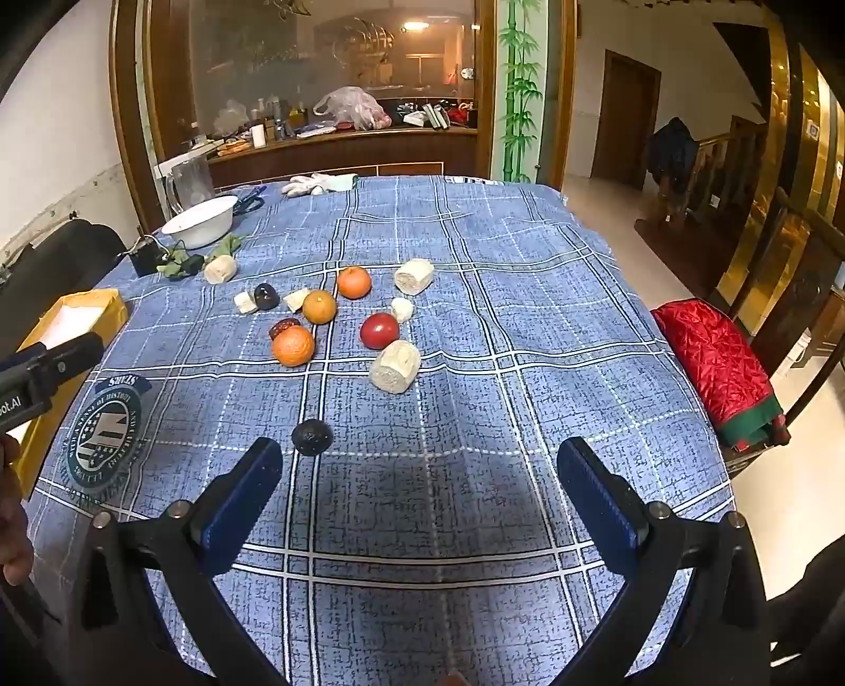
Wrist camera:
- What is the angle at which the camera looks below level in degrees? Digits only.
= 44
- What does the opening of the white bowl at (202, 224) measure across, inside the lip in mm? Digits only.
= 126
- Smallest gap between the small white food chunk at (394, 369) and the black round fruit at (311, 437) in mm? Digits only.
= 48
